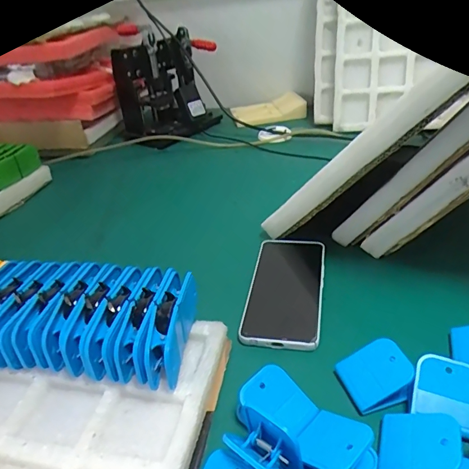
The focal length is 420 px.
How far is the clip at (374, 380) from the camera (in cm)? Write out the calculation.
Opposite edges: (349, 396), (409, 360)
Actual size ≈ 5.9 cm
Apparent size = √((409 - 349)² + (396 - 360)²) = 70 px
Depth = focal length × actual size / apparent size = 420 × 5.9 / 70 = 35.4 cm
